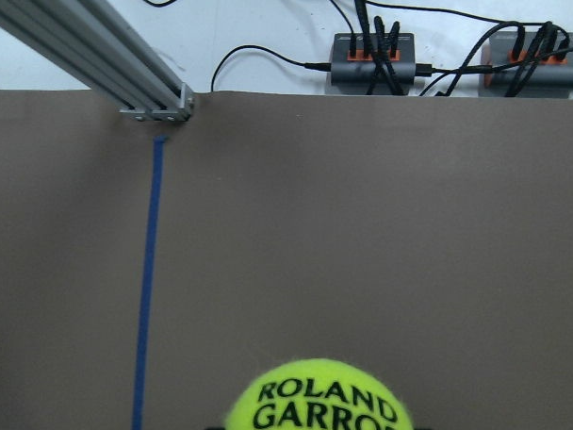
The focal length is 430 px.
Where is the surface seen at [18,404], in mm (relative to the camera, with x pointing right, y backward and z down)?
(-268, -432, 189)

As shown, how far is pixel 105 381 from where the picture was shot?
1.384 ft

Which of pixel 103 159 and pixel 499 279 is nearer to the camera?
pixel 499 279

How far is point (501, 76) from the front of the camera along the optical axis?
443 millimetres

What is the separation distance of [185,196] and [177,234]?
38 millimetres

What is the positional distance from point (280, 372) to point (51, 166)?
419 millimetres

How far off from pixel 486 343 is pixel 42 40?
1.363ft

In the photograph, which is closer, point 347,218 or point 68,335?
point 347,218

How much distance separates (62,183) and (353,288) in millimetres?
316

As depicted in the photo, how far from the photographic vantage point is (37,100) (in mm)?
466

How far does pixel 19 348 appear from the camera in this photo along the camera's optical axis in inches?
17.25

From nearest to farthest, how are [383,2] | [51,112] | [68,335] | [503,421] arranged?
1. [503,421]
2. [68,335]
3. [51,112]
4. [383,2]

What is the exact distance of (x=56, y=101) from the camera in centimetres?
46.2

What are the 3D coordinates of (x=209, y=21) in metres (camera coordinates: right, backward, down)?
(-0.096, -0.540, -0.243)

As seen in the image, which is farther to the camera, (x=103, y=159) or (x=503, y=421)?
(x=103, y=159)

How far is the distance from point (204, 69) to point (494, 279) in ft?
1.32

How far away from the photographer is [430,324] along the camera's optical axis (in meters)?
0.39

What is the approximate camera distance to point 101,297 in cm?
43.2

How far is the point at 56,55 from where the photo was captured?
0.30m

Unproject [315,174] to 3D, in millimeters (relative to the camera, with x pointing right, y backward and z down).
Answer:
(27, -415, -38)

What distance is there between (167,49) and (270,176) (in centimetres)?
25.3

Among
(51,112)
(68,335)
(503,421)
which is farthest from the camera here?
(51,112)

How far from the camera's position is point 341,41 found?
48.1cm
